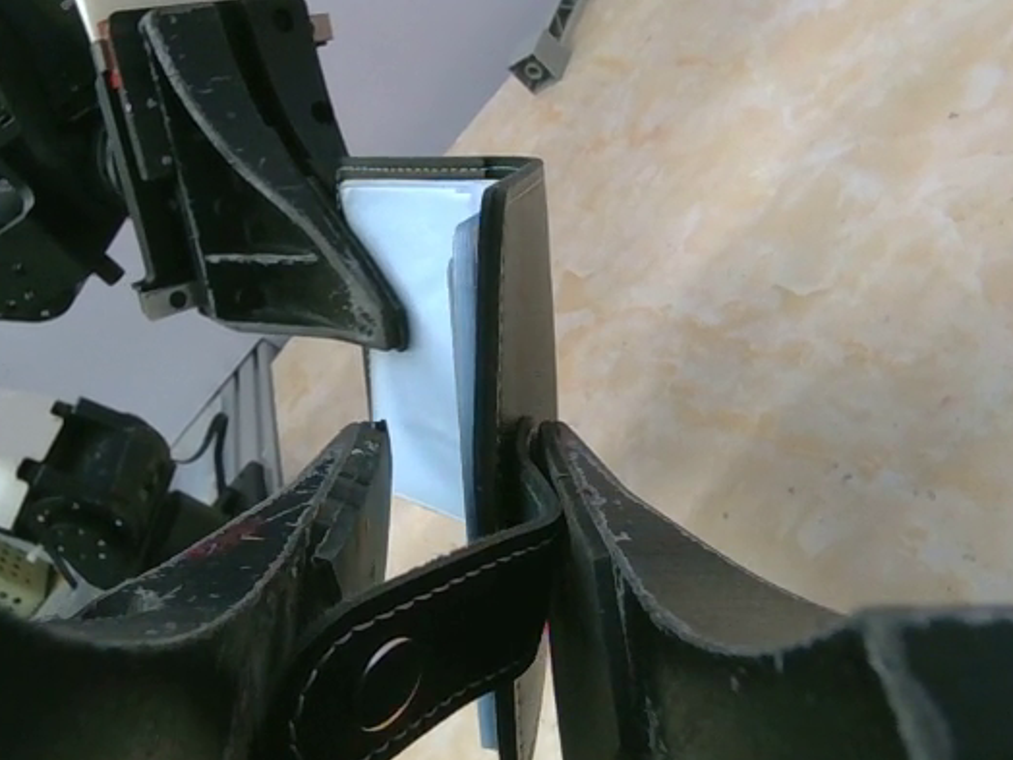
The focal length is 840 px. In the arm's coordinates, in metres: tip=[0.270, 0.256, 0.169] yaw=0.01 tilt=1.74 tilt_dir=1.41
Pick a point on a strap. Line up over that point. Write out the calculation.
Strap: pixel (455, 617)
Going straight down, the gripper lands at: (880, 751)
Offset right in the image: about 0.015 m, ignoring height (the point only appears left of the landing spot because of the viewpoint)
Offset up in the image: about -0.052 m, ignoring height (the point only appears above the landing spot because of the viewpoint)
Image right, in the arm's axes = (cos(yaw), sin(yaw)) = (cos(0.01), sin(0.01)) = (1.000, 0.010)
Image up, in the arm's axes = (-sin(yaw), cos(yaw)) = (-0.010, 1.000)
Move = offset right * image right + offset up * image up = 0.015 * (1.000, 0.010) + (-0.052) * (-0.010, 1.000) = (0.016, -0.052) m
New position = tip + move = (0.270, 0.256) + (0.016, -0.052) = (0.286, 0.204) m
Distance to move = sqrt(0.016^2 + (-0.052)^2) = 0.054 m
Lined up before moving (within 0.02 m)? 0.054 >= 0.02, so no
